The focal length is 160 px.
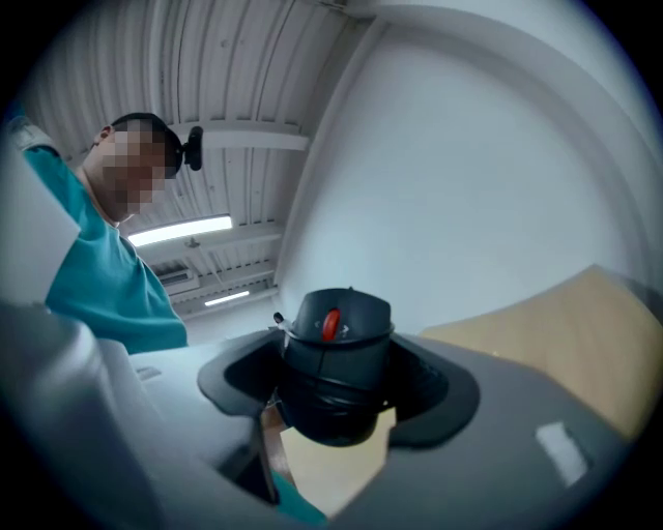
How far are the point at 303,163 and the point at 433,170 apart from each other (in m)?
1.318

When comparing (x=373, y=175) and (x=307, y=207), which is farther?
(x=307, y=207)

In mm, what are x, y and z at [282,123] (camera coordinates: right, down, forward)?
(-531, -1402, 1259)

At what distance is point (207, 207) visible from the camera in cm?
172.4

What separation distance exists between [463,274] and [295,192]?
185.5 centimetres

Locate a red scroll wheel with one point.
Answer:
(329, 326)

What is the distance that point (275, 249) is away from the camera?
349.6 centimetres

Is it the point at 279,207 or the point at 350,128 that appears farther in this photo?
the point at 279,207

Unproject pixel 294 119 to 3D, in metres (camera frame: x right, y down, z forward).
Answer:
(-0.411, -1.471, 1.282)

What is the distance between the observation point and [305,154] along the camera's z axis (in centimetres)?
143.8

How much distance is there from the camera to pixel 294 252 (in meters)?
2.660

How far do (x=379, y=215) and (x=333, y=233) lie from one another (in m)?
0.628

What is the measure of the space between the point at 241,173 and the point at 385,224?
69.62 inches

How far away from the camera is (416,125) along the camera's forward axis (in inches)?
25.66

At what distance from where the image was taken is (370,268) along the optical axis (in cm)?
126.3

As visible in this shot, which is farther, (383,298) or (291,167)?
(291,167)

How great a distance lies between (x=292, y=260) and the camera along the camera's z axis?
2843 millimetres

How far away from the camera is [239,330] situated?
414.6 centimetres
